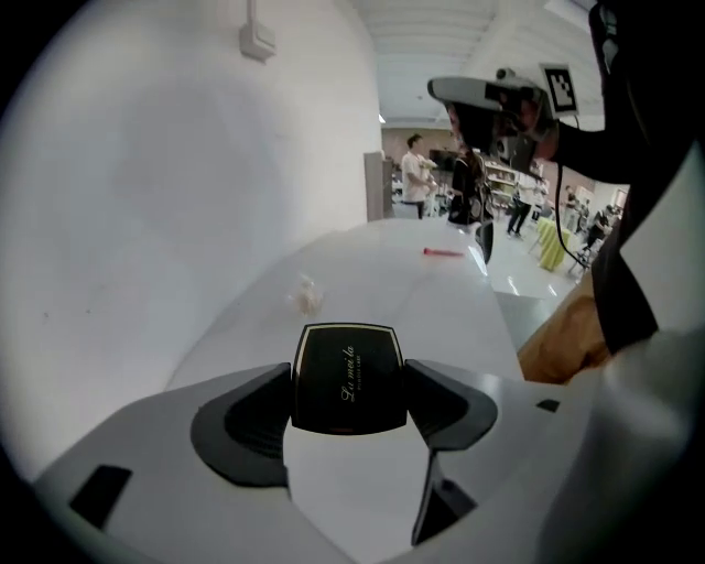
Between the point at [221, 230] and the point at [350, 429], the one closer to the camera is the point at [350, 429].
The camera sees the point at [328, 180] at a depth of 62 cm.
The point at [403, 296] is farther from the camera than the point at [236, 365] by 9 cm.
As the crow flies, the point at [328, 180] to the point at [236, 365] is 70 cm.
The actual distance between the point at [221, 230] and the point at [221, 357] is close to 24 cm.
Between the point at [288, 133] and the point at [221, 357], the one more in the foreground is the point at [221, 357].
